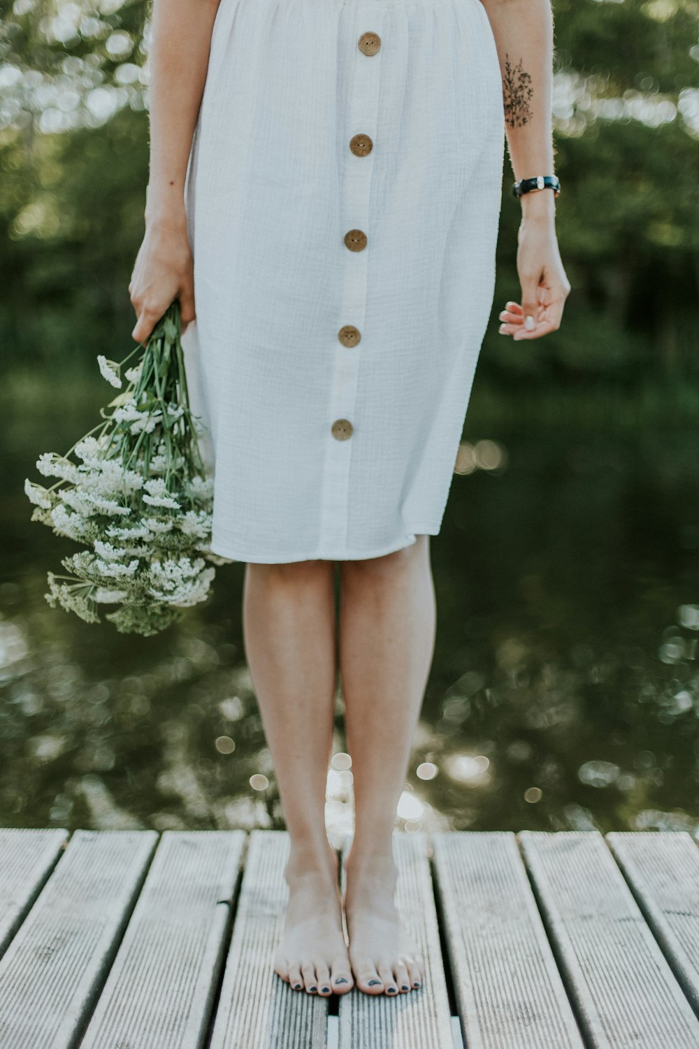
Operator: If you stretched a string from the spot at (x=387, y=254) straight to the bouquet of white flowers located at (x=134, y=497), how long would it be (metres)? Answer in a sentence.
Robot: The real-world distance between the spot at (x=387, y=254) and the bouquet of white flowers located at (x=134, y=497) is approximately 0.365 metres.
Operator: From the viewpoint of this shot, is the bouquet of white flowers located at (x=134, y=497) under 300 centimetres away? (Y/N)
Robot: Y
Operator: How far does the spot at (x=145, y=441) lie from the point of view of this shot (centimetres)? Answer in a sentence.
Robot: The spot at (x=145, y=441) lies at roughly 174.2 centimetres from the camera.
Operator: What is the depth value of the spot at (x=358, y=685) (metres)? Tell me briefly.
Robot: The spot at (x=358, y=685) is at a depth of 1.729 metres.
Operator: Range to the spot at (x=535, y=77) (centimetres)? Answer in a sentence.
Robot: In camera coordinates, the spot at (x=535, y=77) has a depth of 176.1 centimetres.
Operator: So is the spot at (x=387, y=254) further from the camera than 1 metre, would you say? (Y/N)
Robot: Y
